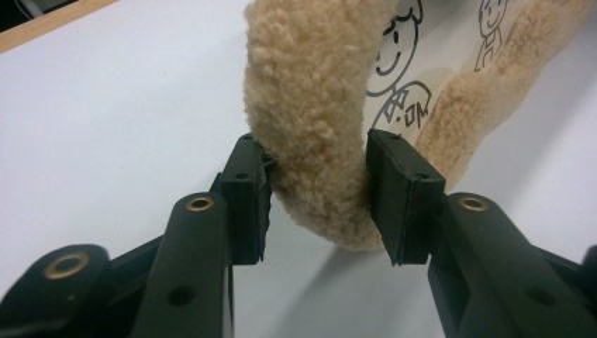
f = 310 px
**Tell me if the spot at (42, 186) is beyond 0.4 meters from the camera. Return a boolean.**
false

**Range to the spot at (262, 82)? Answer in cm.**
8.5 centimeters from the camera.

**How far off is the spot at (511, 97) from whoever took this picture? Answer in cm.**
Maybe 17.8 centimeters.

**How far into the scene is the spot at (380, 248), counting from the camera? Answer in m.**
Roughly 0.142 meters.

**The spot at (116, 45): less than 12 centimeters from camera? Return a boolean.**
false

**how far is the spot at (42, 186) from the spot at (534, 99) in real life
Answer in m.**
It comes to 0.307 meters.

